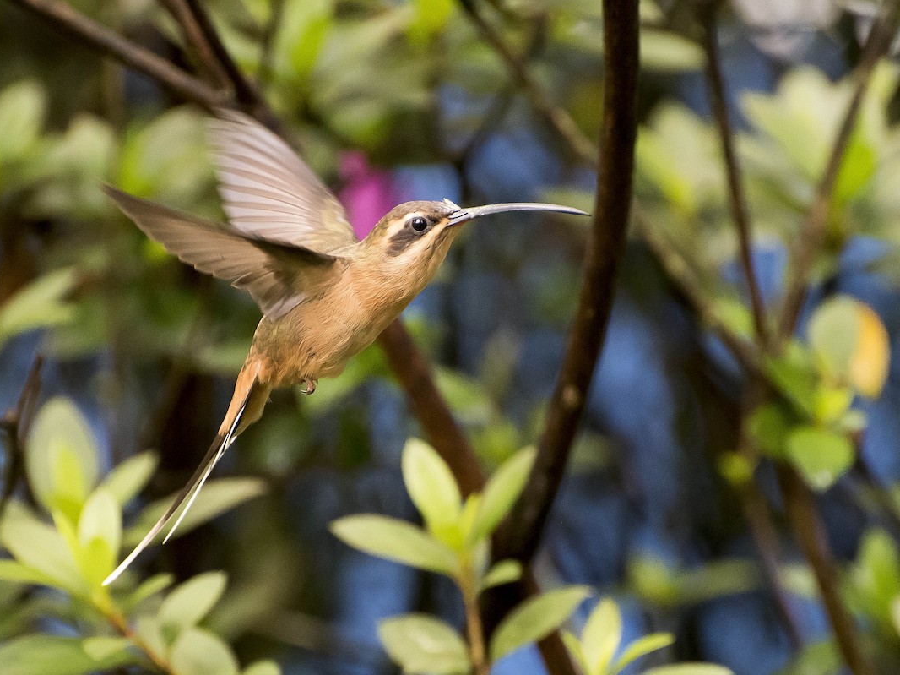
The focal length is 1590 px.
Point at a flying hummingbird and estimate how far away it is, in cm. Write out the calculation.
Location: (295, 269)
Endpoints: (105, 581), (400, 204)
Span in the image = √((400 - 105)² + (581 - 204)²) = 479 px
Physical span ≈ 10.9 cm
Distance from the camera = focal length · physical span / span in the image = 1590 · 10.9 / 479 = 36.2 cm
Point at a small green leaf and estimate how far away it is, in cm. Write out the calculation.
Location: (201, 507)
Endpoints: (124, 537), (263, 482)
Span in the image = √((263 - 124)² + (537 - 482)²) = 149 px
Physical span ≈ 4.4 cm
Distance from the camera = focal length · physical span / span in the image = 1590 · 4.4 / 149 = 47.0 cm
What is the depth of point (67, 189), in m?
0.638
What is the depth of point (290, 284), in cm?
36.8
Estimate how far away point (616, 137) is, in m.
0.342
